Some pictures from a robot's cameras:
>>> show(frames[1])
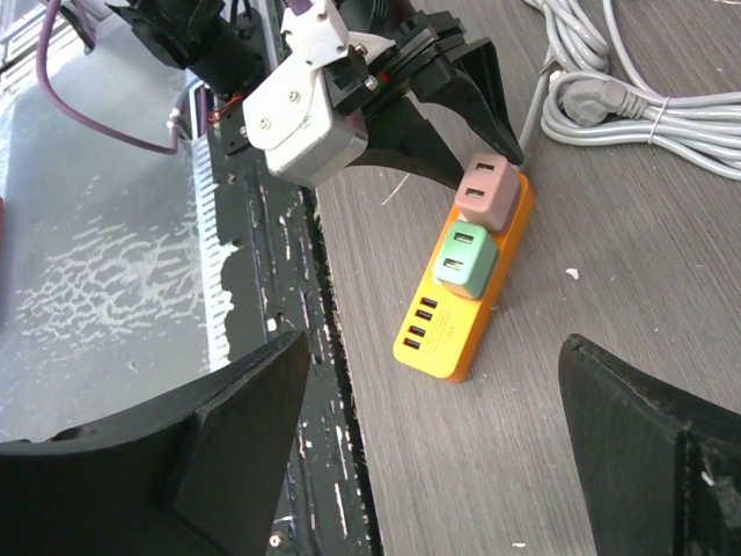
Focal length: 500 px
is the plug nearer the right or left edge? right
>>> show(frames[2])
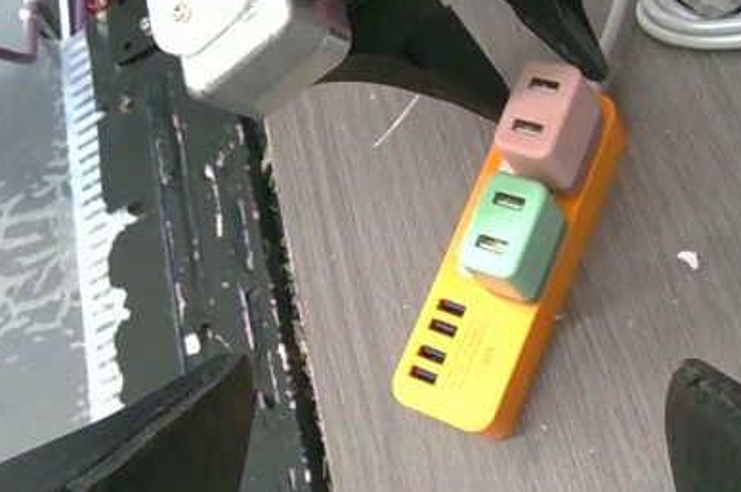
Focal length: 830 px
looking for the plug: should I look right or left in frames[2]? right
